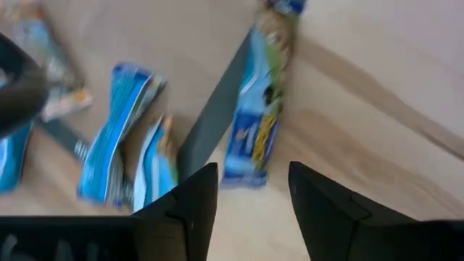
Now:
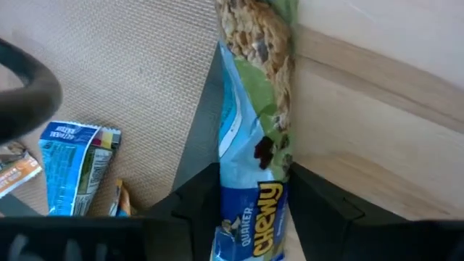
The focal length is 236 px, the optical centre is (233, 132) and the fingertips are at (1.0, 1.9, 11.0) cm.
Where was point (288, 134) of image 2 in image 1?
[283, 89]
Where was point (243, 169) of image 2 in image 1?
[254, 102]
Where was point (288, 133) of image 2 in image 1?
[283, 87]
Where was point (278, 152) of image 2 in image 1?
[275, 99]
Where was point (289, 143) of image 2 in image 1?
[282, 95]
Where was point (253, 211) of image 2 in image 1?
[255, 131]
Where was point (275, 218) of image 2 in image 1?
[267, 140]
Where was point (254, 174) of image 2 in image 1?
[260, 108]
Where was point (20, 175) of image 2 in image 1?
[77, 100]
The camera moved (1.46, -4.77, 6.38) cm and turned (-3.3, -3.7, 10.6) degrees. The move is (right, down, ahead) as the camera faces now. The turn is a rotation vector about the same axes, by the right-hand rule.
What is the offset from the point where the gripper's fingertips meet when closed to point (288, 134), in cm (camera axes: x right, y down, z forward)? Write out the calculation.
Match in image 1: (283, 89)
Lens distortion: small
Corrected for the turn = (283, 89) rotated by (3.3, 3.7, -10.6) degrees = (290, 64)
Disparity in y = 64 - 134 = -70 px
Pixels from centre = 64 - 132 = -68 px
Depth = (focal length · move down - pixels from centre · move ahead) / disparity = (236 · (-4.77) - (-68) · 6.38) / (-70) = (-1125.72 - (-433.84)) / (-70) = -691.88 / (-70) = 9.9 cm
Right of the camera = (x - centre x) · depth / focal length = (288 - 233) · 9.9 / 236 = 2.3 cm
Down from the camera = (y - centre y) · depth / focal length = (134 - 132) · 9.9 / 236 = 0.1 cm
Offset = (right, down, depth) - fingertips = (2.3, 0.1, 9.9) - (1.0, 1.9, 11.0) = (1.3, -1.8, -1.1) cm
Between the fingers? no
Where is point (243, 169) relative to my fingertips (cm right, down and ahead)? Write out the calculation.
Match in image 1: (254, 102)
Lens distortion: small
Corrected for the turn = (254, 102) rotated by (3.3, 3.7, -10.6) degrees = (262, 83)
Disparity in y = 83 - 169 = -86 px
Pixels from centre = 83 - 132 = -49 px
Depth = (focal length · move down - pixels from centre · move ahead) / disparity = (236 · (-4.77) - (-49) · 6.38) / (-86) = (-1125.72 - (-312.62)) / (-86) = -813.1 / (-86) = 9.5 cm
Right of the camera = (x - centre x) · depth / focal length = (243 - 233) · 9.5 / 236 = 0.4 cm
Down from the camera = (y - centre y) · depth / focal length = (169 - 132) · 9.5 / 236 = 1.5 cm
Offset = (right, down, depth) - fingertips = (0.4, 1.5, 9.5) - (1.0, 1.9, 11.0) = (-0.6, -0.4, -1.5) cm
Between the fingers? yes
